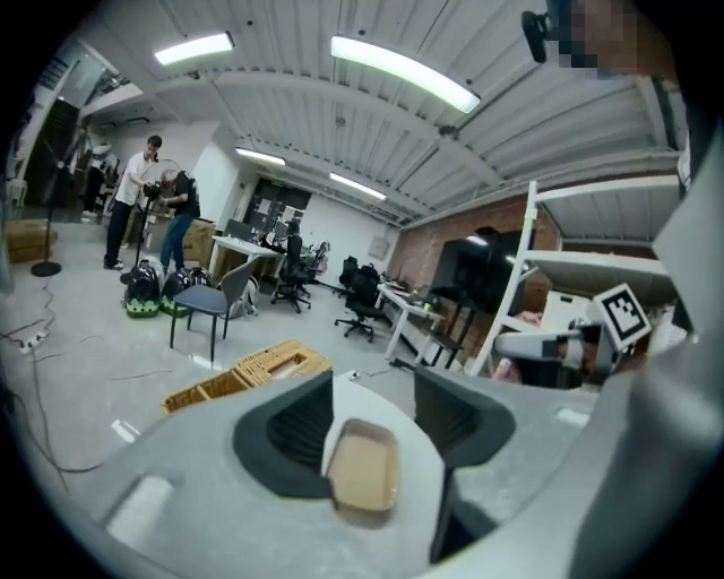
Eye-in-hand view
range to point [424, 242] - 3.40 metres.
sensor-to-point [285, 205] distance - 4.08 metres.
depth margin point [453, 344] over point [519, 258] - 0.59 metres.
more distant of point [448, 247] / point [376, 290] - Point [376, 290].
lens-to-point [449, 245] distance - 1.89 metres.
